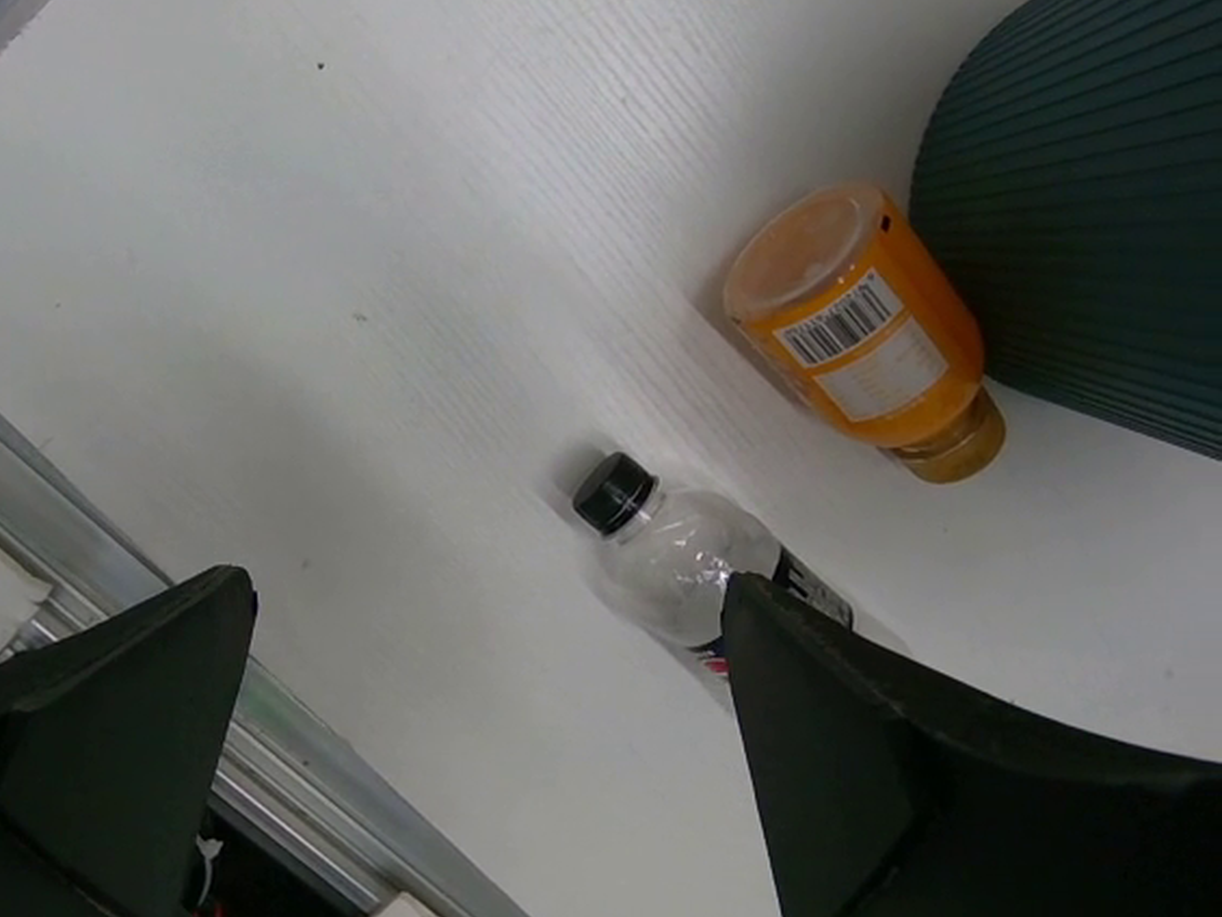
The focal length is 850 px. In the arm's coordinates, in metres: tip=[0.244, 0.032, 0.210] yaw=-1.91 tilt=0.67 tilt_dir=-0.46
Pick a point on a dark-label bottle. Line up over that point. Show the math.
Dark-label bottle: pixel (671, 561)
Where the gripper would land: (458, 423)
Offset right in the image: about 0.078 m
Offset up in the image: about -0.048 m
Image right, in the arm's axes = (cos(yaw), sin(yaw)) = (cos(-1.91), sin(-1.91)) = (-0.333, -0.943)
Image up, in the arm's axes = (-sin(yaw), cos(yaw)) = (0.943, -0.333)
Move = offset right * image right + offset up * image up = 0.078 * (-0.333, -0.943) + (-0.048) * (0.943, -0.333) = (-0.071, -0.058) m
Goal = tip + move = (0.244, 0.032) + (-0.071, -0.058) = (0.173, -0.026) m
Length of the move = sqrt((-0.071)^2 + (-0.058)^2) = 0.092 m
Lined up before the move (within 0.02 m)? 0.092 >= 0.02, so no
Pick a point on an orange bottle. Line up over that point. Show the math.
Orange bottle: pixel (861, 334)
Where the gripper would land: (458, 423)
Offset right in the image: about 0.131 m
Offset up in the image: about 0.039 m
Image right, in the arm's axes = (cos(yaw), sin(yaw)) = (cos(-1.91), sin(-1.91)) = (-0.333, -0.943)
Image up, in the arm's axes = (-sin(yaw), cos(yaw)) = (0.943, -0.333)
Move = offset right * image right + offset up * image up = 0.131 * (-0.333, -0.943) + 0.039 * (0.943, -0.333) = (-0.007, -0.137) m
Goal = tip + move = (0.244, 0.032) + (-0.007, -0.137) = (0.237, -0.105) m
Length of the move = sqrt((-0.007)^2 + (-0.137)^2) = 0.137 m
Lined up before the move (within 0.02 m)? 0.137 >= 0.02, so no
